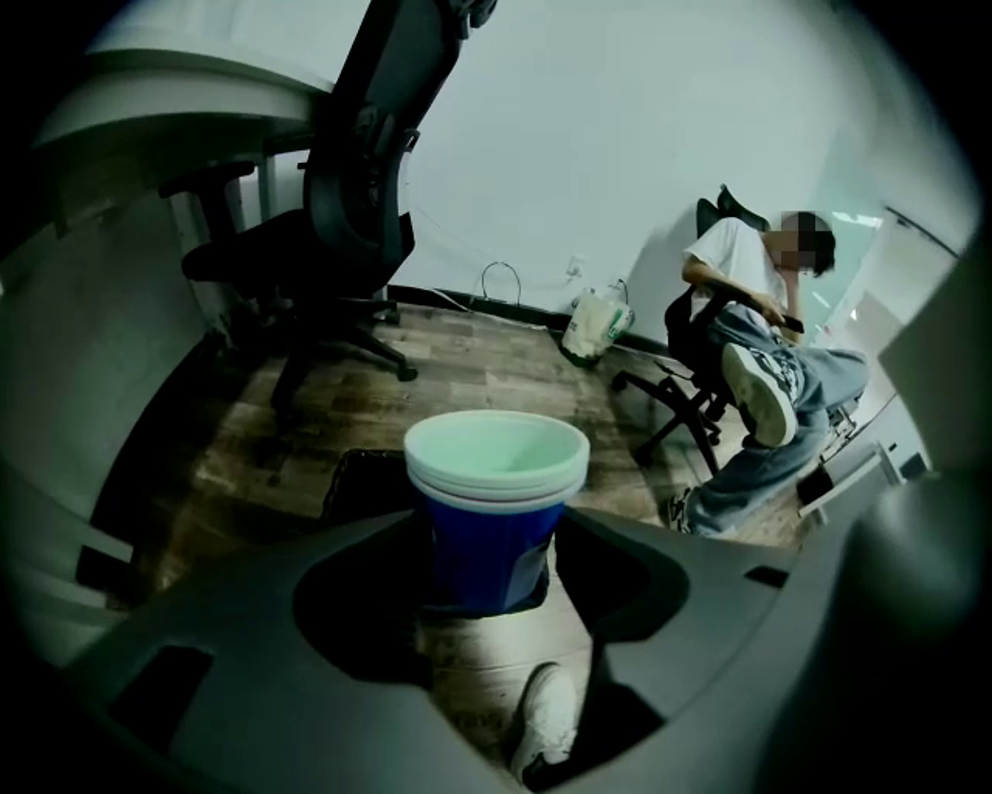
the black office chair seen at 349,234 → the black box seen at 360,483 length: 43.8 cm
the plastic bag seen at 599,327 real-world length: 33.8 cm
